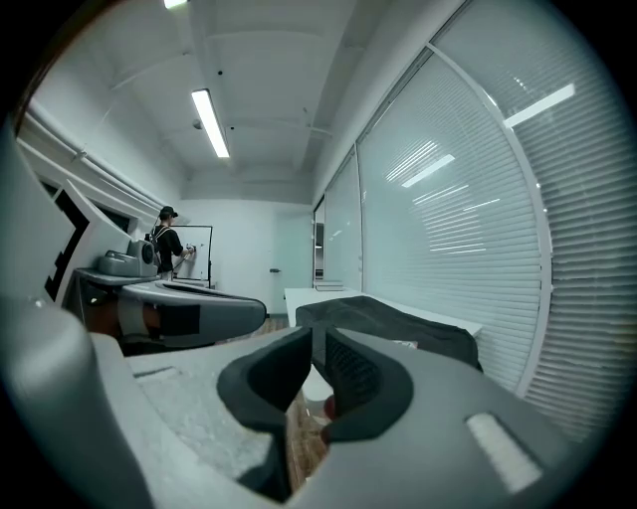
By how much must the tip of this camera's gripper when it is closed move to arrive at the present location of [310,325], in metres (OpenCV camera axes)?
(-0.019, 0.126, 0.250)

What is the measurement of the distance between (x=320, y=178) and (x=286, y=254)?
66.35 inches

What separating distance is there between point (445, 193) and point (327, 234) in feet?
5.76

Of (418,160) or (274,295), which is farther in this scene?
(274,295)

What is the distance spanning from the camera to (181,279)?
2.00 metres

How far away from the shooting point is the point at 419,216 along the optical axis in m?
0.70

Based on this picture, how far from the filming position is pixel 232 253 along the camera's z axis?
9.380 feet

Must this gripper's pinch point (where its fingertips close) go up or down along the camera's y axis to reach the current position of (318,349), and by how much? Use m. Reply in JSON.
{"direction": "down", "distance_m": 0.143}

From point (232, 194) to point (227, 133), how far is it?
1.28 metres

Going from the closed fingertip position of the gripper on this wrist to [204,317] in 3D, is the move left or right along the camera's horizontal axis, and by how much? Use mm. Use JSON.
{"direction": "left", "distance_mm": 65}

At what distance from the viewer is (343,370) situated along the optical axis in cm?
7.8

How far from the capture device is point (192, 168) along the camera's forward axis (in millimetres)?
2678

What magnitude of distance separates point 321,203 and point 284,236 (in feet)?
3.43

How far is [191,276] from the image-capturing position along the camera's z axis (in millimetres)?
2050

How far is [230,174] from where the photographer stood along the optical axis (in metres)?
2.96

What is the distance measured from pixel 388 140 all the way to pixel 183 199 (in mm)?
4098

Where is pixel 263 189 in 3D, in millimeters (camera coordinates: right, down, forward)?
(-1286, -1470, 3116)

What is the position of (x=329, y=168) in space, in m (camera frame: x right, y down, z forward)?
(0.149, -1.346, 2.161)

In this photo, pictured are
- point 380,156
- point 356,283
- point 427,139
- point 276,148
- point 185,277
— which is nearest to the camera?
point 427,139

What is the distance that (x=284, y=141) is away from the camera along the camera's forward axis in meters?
2.50

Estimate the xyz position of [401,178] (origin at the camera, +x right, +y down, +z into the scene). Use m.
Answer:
(0.503, -0.473, 0.809)

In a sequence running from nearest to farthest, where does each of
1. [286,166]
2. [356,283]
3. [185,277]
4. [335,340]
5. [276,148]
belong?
[335,340]
[356,283]
[185,277]
[276,148]
[286,166]

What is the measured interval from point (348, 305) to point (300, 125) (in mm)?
2721

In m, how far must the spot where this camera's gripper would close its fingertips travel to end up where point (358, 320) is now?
0.34

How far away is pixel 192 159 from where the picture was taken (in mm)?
2393

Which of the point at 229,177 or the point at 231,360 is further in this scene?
the point at 229,177

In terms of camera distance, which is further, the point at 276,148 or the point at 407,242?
the point at 276,148
